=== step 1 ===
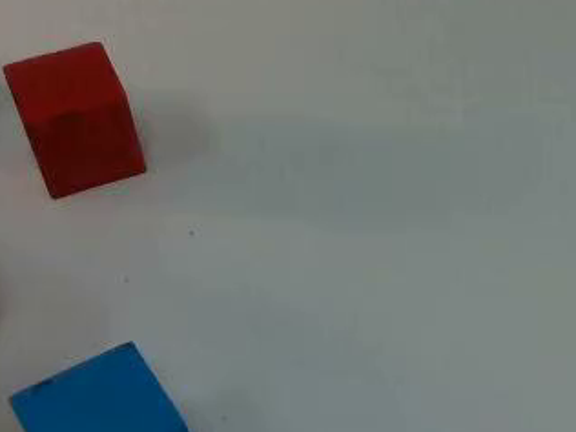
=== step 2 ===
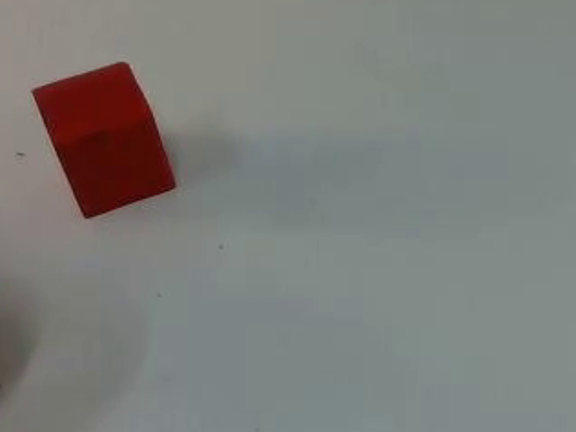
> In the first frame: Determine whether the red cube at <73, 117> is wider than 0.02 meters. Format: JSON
{"result": true}
